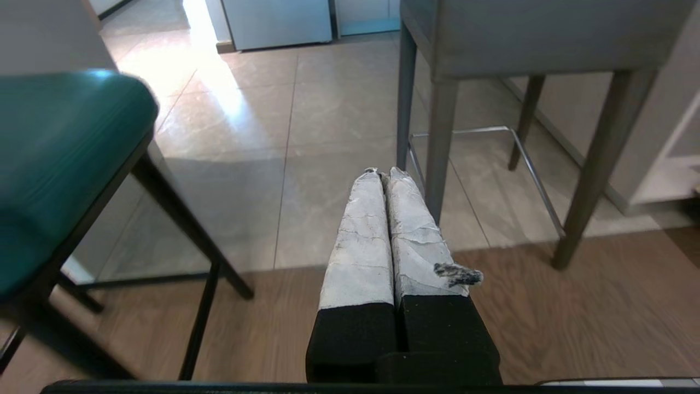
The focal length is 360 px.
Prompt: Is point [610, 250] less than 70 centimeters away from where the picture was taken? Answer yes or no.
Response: no

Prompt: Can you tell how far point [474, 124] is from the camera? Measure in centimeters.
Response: 150.8 centimeters

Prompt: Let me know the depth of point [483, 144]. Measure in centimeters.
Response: 139.2 centimeters

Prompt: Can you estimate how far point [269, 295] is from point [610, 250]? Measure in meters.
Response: 0.954 meters

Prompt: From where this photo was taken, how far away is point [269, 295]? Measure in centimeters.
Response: 95.9 centimeters

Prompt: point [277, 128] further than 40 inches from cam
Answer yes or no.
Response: yes

